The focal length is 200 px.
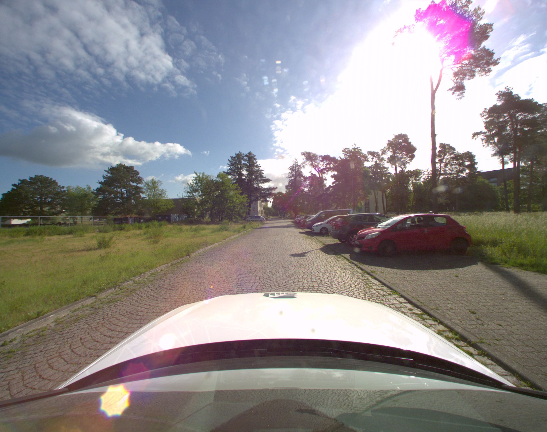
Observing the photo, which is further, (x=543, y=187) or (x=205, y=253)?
(x=543, y=187)

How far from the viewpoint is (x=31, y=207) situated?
62.2m

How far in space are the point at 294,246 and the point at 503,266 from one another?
6.85m

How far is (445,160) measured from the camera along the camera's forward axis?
6199cm

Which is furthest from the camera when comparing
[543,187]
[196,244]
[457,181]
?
[543,187]

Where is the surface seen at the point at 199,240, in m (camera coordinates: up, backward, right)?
(-1.49, -11.98, -4.53)

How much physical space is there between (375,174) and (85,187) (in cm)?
10081

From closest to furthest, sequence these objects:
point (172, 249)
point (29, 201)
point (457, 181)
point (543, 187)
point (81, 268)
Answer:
1. point (81, 268)
2. point (172, 249)
3. point (457, 181)
4. point (29, 201)
5. point (543, 187)

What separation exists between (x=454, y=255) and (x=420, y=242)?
108 centimetres

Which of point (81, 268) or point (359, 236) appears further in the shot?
point (359, 236)

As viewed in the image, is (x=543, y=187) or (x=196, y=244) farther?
(x=543, y=187)

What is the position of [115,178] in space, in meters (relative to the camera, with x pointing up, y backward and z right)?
(10.58, -60.59, -47.79)

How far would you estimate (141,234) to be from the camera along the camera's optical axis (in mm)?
18080

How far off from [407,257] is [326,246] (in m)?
3.74

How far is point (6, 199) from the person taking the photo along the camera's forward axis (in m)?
61.1

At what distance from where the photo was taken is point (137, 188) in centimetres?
6476

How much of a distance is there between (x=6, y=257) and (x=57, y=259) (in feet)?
8.77

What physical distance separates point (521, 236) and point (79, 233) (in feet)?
84.4

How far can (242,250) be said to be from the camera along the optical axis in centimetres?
889

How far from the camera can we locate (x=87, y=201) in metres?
65.0

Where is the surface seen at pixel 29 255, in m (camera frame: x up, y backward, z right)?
(-1.69, -8.67, -10.51)

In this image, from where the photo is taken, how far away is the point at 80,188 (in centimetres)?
6757

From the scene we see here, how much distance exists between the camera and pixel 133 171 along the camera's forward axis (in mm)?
67666
